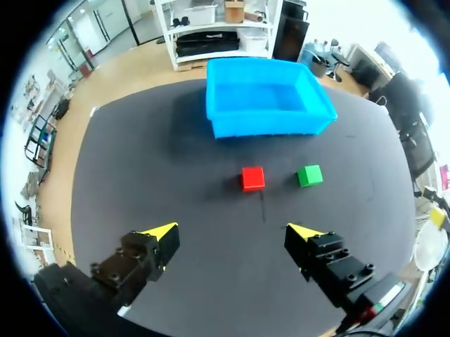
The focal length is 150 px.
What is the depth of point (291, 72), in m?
0.273
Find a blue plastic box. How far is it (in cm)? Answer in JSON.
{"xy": [267, 98], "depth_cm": 29.2}
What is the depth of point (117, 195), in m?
0.228
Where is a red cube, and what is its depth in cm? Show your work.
Position in the image: (252, 179)
Edge pixels: (241, 180), (263, 178)
Apparent size = sqrt((263 - 241)**2 + (180 - 178)**2) = 22 px
Real size ~ 3.3 cm
Depth = focal length * real size / apparent size = 150 * 3.3 / 22 = 22.5 cm
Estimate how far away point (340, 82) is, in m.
1.420
